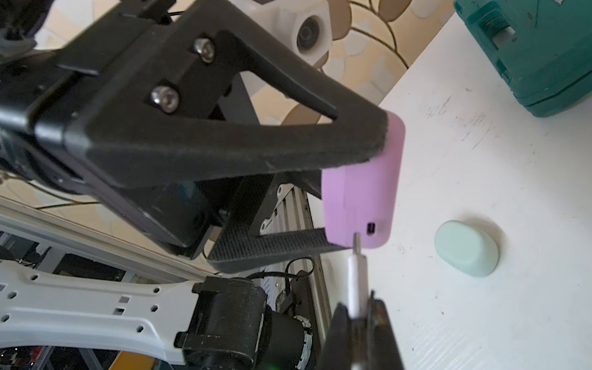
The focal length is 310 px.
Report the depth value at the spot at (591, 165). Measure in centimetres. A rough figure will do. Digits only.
22
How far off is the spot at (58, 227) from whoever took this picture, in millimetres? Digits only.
655
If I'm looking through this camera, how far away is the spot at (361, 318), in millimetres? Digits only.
89
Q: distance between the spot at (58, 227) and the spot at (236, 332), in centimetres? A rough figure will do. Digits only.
48
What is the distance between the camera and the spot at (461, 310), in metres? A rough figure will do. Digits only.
0.27
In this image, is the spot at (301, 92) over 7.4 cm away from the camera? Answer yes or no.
Yes
